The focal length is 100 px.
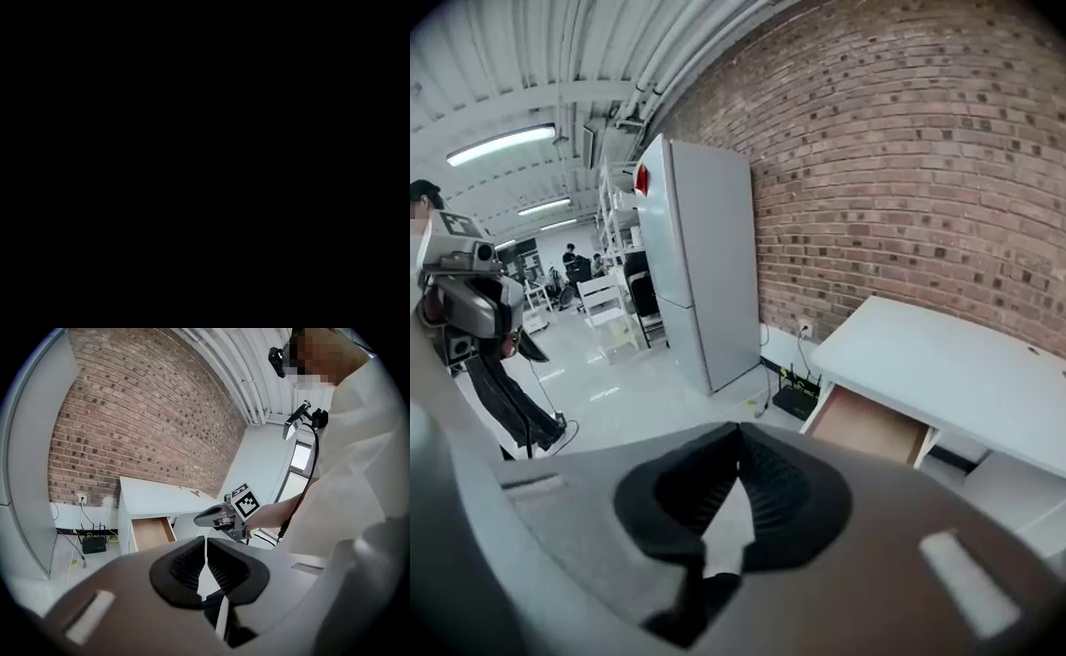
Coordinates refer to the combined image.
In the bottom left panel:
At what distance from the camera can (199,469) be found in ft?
5.218

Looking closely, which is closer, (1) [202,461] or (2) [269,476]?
(1) [202,461]

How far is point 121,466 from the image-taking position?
0.760m

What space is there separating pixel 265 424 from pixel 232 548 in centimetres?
279.2

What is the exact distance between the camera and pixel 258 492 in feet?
6.135

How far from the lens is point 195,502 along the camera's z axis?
1076 millimetres

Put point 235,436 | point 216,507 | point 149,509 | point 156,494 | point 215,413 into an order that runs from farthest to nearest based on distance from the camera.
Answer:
1. point 235,436
2. point 215,413
3. point 156,494
4. point 149,509
5. point 216,507

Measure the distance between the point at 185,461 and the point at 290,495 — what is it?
2.256 metres

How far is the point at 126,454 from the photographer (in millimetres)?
752

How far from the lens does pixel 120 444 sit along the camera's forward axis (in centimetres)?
67.6

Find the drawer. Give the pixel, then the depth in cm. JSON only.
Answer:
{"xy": [152, 529], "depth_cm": 68.2}

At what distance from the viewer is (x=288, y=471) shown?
1.686m

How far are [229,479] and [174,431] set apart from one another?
164.7 centimetres

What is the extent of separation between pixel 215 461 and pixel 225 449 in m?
0.373

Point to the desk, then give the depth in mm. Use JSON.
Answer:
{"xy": [154, 500], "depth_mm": 685}

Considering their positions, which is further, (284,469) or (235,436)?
(235,436)

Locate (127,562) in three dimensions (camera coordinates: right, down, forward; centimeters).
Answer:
(-5.5, 5.1, 4.8)

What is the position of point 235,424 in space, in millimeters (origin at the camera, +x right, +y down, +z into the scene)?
(626, -1392, 1737)

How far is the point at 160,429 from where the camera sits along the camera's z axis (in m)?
0.882
